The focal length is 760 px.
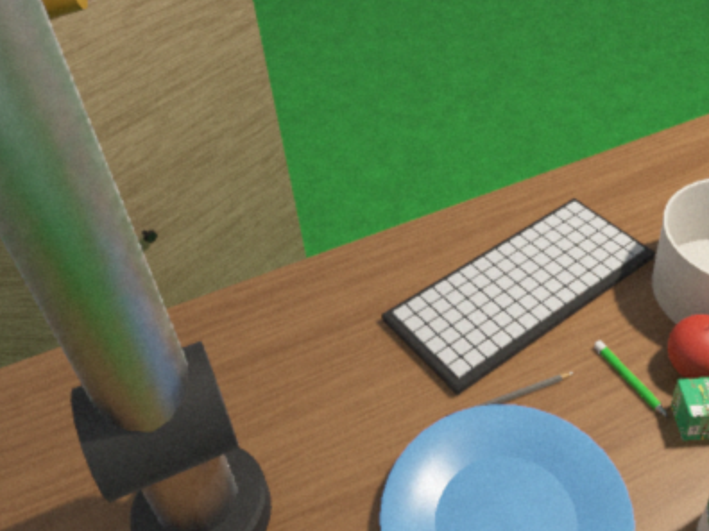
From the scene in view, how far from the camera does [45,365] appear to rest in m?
0.858

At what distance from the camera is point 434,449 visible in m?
0.711

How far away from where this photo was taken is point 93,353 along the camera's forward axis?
499 millimetres

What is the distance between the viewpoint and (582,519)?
0.655 m

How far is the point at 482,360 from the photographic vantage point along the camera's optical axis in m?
0.773

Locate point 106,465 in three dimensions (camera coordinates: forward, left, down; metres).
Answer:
(0.551, 0.167, 0.136)

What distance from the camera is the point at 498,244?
89.1 centimetres

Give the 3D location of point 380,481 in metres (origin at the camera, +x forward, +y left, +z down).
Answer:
(0.711, -0.026, 0.198)

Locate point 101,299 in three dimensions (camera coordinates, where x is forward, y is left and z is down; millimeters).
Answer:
(474, 148, 19)

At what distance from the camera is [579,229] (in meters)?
0.889

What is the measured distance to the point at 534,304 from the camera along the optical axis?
815 mm

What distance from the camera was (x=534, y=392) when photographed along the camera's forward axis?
75.7cm
